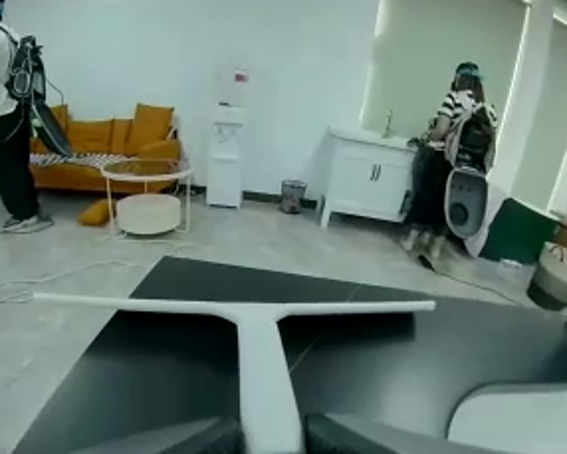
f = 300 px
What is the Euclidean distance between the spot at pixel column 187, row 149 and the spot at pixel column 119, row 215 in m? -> 1.04 m
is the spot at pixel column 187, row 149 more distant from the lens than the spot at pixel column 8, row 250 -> yes
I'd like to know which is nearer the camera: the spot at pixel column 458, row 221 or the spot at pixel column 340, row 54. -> the spot at pixel column 458, row 221
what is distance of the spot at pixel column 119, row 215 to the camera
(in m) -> 1.77 m
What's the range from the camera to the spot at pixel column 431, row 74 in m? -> 2.39 m
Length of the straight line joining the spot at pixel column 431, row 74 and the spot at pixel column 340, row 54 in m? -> 0.82 m
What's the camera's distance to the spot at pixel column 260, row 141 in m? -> 2.56 m
